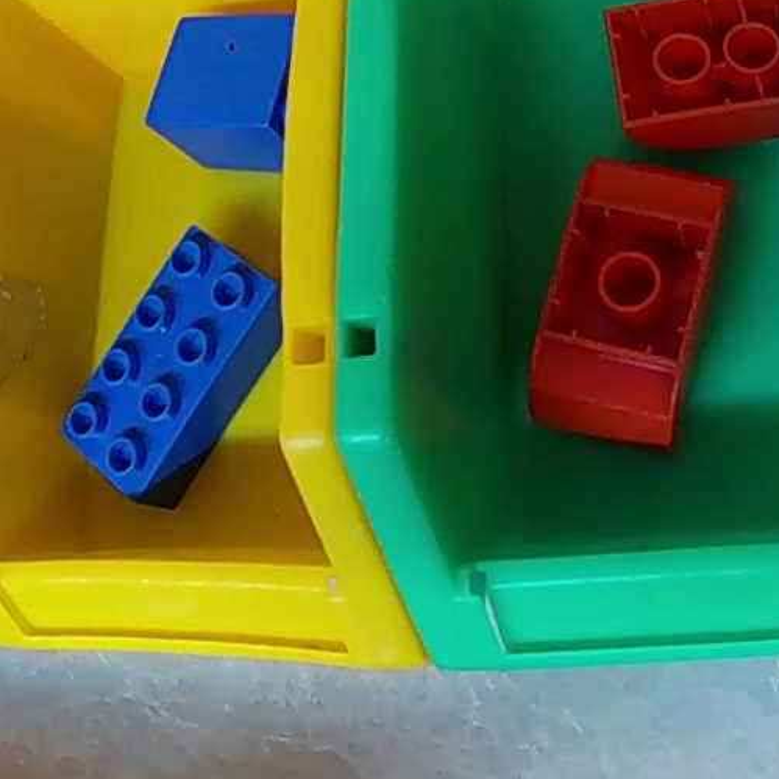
1. From the blue brick at (192, 352), in which camera directions and by how much does the long red lego at (622, 317) lie? Left/right, up/down, forward/back please.
0.098 m to the right, 0.006 m up and 0.035 m back
2. Assuming the long red lego at (622, 317) stays put, should the blue lego at (219, 96) be carried down or up in the picture to reach it?
down
3. As the image shows it, is the blue lego at (219, 96) left or right of the long red lego at (622, 317)?
left
4. Does the long red lego at (622, 317) have a width smaller than 0.05 m? Answer yes or no.
yes
